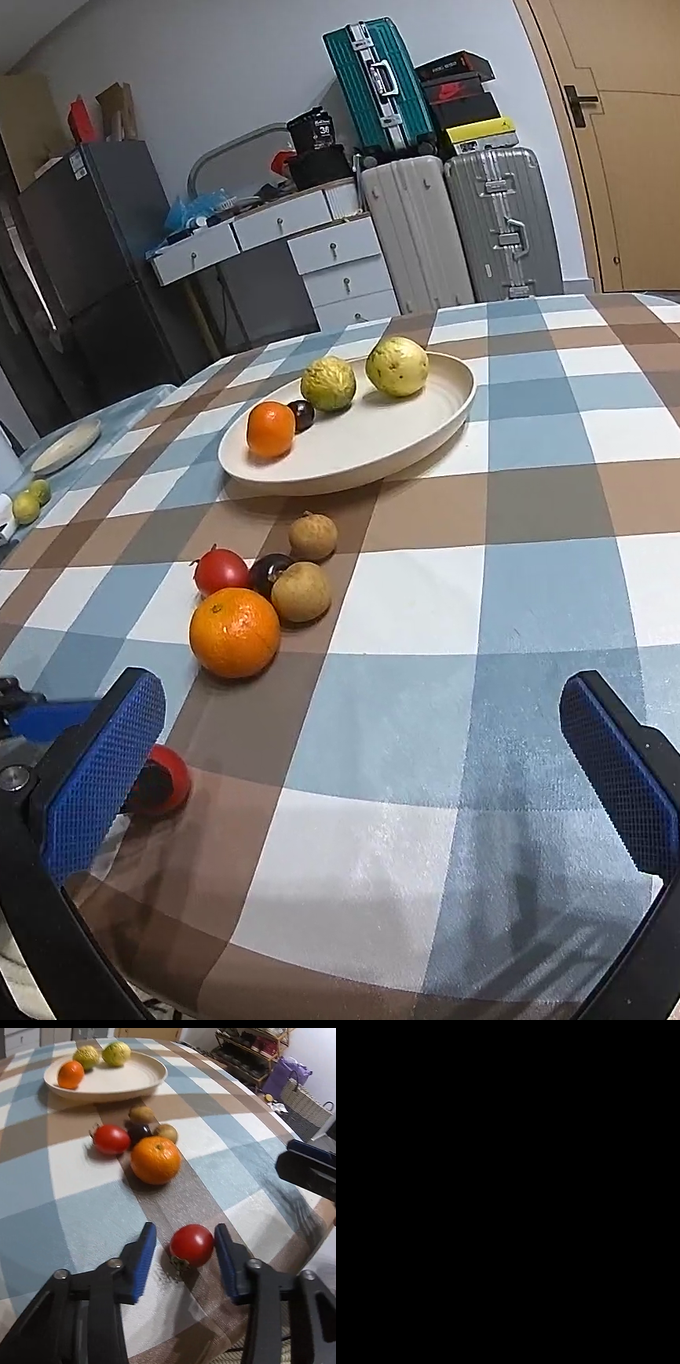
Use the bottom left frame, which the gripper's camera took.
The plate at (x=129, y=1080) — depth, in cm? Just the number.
25.2

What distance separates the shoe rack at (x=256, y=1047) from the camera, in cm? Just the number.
103.2

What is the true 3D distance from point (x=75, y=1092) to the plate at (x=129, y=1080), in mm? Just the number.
115

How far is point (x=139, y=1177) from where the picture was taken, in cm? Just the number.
15.0

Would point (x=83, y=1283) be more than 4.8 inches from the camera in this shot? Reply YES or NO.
NO.

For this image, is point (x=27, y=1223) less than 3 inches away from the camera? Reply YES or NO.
NO.

